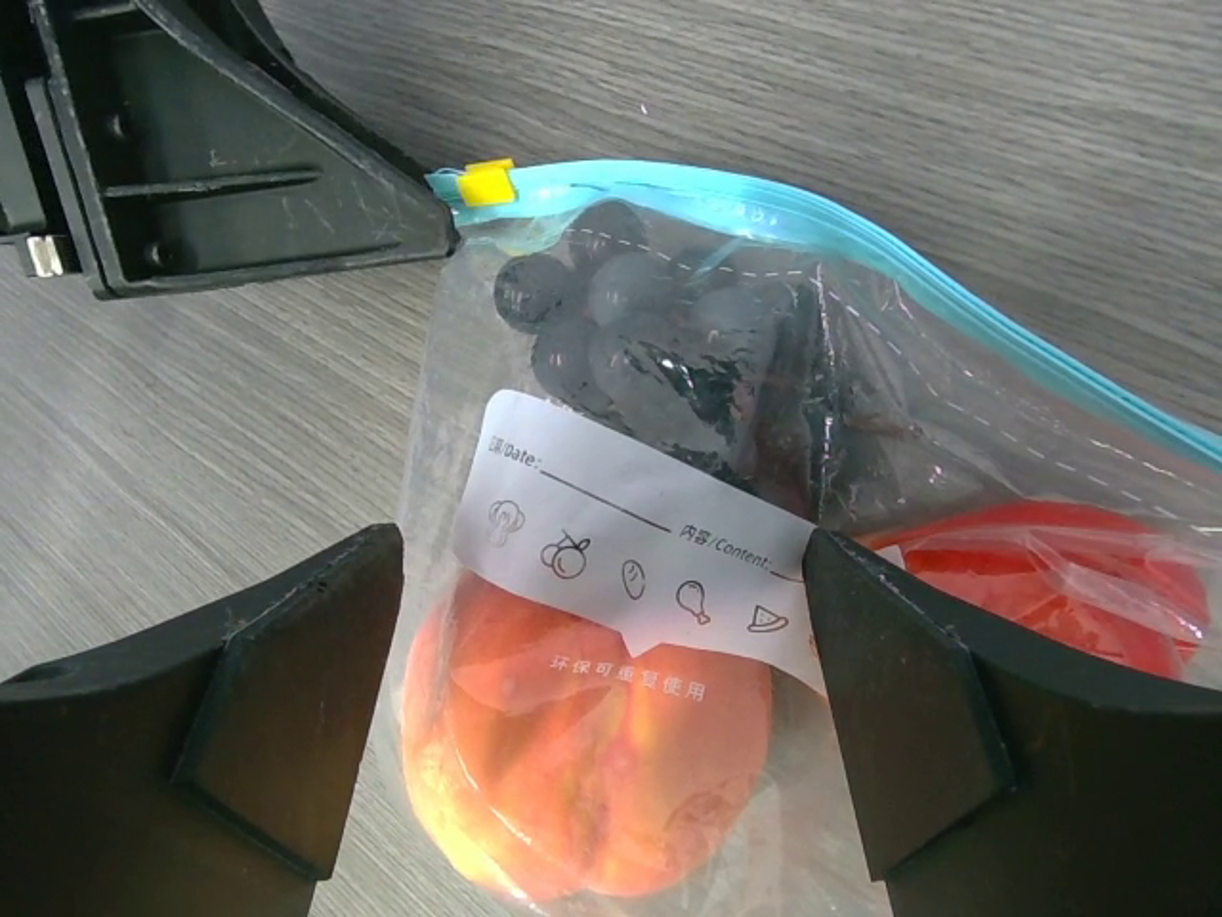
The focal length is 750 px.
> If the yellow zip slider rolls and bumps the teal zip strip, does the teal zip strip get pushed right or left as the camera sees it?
right
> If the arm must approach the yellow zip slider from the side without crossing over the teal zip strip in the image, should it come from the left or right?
left
